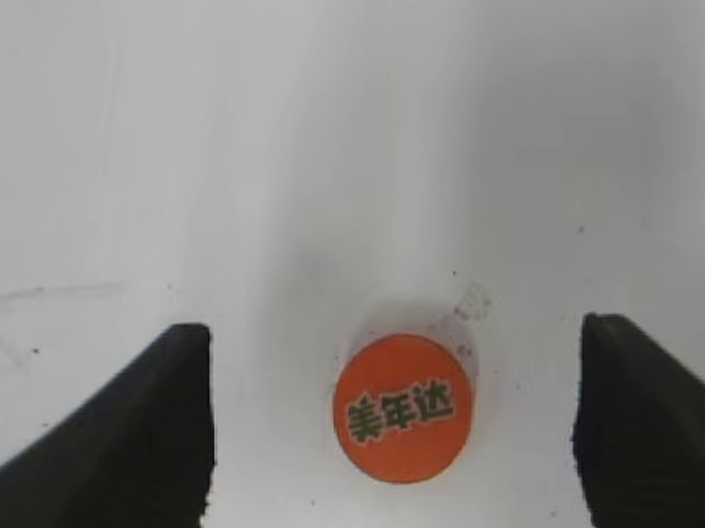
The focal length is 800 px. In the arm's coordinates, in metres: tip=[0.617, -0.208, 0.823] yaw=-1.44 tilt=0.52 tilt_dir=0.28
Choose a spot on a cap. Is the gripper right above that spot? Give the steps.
Cap: pixel (398, 409)
Spot straight below the gripper: (408, 362)
Gap right in the picture ≈ -0.001 m
Gap up in the picture ≈ -0.009 m
Picture right, in the arm's axes = (cos(yaw), sin(yaw)) = (cos(-1.44), sin(-1.44)) = (0.130, -0.991)
Picture up, in the arm's axes = (-sin(yaw), cos(yaw)) = (0.991, 0.130)
Move = gap right × picture right + gap up × picture up = -0.001 × (0.130, -0.991) + (-0.009) × (0.991, 0.130) = (-0.009, 0.000) m
Target = tip + move = (0.617, -0.208) + (-0.009, 0.000) = (0.608, -0.208) m
Length of the move = √((-0.009)² + 0.000²) = 0.009 m
Lined up (within 0.02 m)? 0.009 < 0.02, so yes
